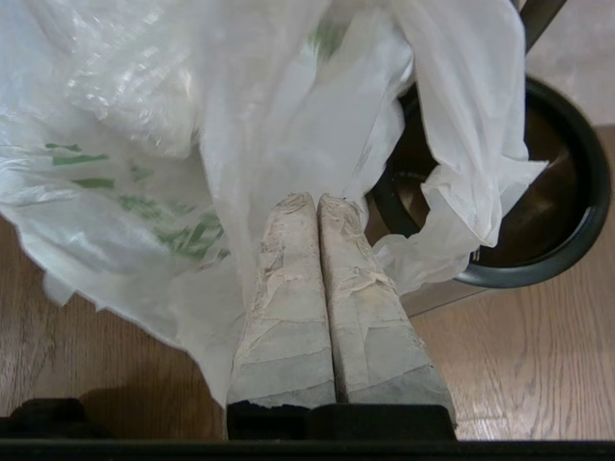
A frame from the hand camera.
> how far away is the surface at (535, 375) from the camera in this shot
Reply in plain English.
Looking through the camera, the surface at (535, 375) is about 62.9 centimeters away.
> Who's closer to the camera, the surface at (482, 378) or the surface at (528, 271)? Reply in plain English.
Looking at the surface at (482, 378) and the surface at (528, 271), what sits nearer the lens is the surface at (528, 271).
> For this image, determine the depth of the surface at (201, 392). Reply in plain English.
The z-distance from the camera to the surface at (201, 392) is 59.7 centimeters.
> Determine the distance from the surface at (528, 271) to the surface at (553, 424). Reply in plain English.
In the real scene, the surface at (528, 271) and the surface at (553, 424) are separated by 38.5 centimeters, point to point.
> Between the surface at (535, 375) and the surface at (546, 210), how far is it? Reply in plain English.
Between the surface at (546, 210) and the surface at (535, 375), the distance is 32.7 centimeters.
